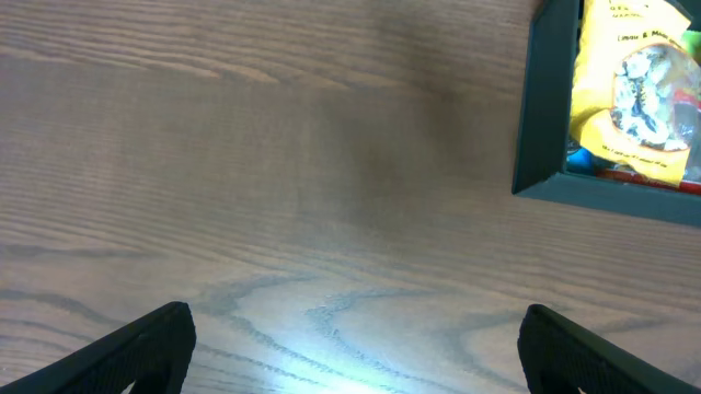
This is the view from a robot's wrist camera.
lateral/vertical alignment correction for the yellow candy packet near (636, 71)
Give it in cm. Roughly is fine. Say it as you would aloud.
Twenty-one centimetres to the right, four centimetres up
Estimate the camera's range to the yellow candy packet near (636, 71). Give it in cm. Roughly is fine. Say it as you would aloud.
Twenty-six centimetres
